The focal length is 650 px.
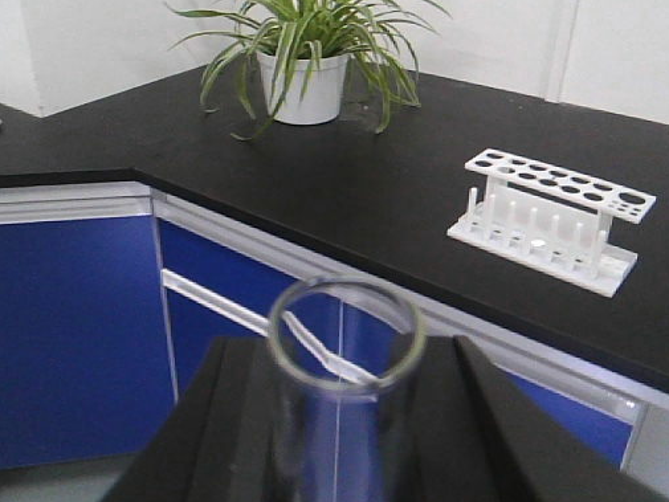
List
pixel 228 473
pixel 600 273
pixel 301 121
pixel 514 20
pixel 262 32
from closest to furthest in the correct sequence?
pixel 228 473
pixel 600 273
pixel 262 32
pixel 301 121
pixel 514 20

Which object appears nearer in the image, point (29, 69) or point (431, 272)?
point (431, 272)

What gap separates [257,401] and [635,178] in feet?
3.510

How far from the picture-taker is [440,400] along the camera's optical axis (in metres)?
0.101

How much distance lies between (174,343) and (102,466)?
400 mm

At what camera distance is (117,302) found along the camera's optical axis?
1202 mm

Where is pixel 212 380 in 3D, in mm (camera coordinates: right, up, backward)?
(-20, -21, -107)

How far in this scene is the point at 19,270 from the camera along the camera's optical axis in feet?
3.713

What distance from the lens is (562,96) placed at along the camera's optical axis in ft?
4.381

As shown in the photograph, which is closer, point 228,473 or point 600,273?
point 228,473

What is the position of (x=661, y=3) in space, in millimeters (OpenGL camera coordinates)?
(588, 446, -1159)

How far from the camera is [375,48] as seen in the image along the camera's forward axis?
1148 mm

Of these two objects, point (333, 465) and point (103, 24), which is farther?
point (103, 24)

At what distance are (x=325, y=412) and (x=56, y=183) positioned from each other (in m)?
1.054

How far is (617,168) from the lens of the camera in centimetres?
107.3

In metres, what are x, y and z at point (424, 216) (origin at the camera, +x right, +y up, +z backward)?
(0.128, 0.049, -0.927)

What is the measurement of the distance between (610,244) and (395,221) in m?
0.283

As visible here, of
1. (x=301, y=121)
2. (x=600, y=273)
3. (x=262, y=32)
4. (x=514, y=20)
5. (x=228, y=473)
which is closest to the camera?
(x=228, y=473)

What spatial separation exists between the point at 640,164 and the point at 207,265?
738mm

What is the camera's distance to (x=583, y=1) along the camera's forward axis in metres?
1.230

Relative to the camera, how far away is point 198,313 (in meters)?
1.173

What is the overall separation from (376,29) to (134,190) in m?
0.508

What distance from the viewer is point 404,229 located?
895mm
